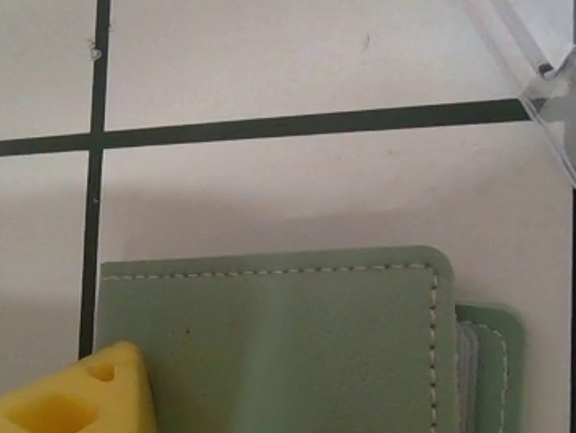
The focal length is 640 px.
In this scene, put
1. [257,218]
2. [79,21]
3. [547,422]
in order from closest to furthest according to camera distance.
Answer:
[547,422], [257,218], [79,21]

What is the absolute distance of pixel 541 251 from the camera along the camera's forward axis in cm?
10.5

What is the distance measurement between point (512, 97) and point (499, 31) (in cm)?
1.2

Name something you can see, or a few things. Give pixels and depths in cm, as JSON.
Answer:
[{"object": "card holder", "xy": [288, 338], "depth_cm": 11.7}]

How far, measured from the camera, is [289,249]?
0.401 ft

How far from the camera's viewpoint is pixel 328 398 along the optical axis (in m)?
0.111

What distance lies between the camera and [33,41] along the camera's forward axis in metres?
0.155

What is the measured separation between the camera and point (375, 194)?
0.384 ft

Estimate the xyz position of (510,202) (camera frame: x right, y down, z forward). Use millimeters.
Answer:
(37, -2, 108)

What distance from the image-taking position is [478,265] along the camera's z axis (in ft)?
0.357

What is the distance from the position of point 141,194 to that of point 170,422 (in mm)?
48

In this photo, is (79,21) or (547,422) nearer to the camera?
(547,422)

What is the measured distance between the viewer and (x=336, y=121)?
0.122 meters

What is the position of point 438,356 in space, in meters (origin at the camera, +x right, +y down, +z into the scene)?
(0.024, 0.023, 0.103)

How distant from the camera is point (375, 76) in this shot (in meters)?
0.120

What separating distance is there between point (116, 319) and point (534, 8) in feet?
0.328

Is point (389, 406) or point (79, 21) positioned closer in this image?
point (389, 406)
